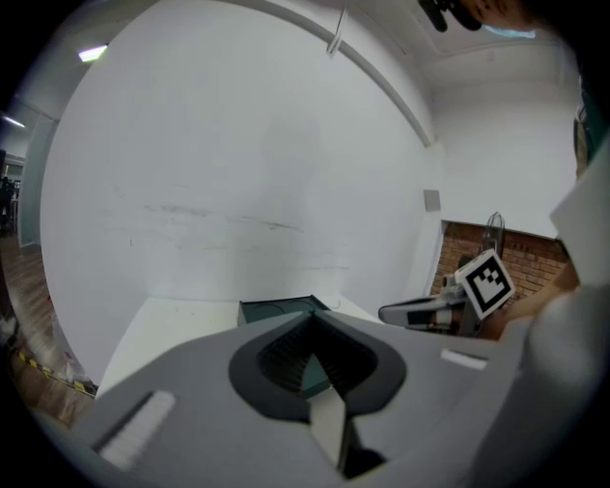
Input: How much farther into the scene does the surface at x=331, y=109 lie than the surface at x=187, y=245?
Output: 12.9 cm
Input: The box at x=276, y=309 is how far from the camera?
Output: 37.2 cm
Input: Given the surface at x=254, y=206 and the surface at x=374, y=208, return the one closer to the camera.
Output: the surface at x=254, y=206
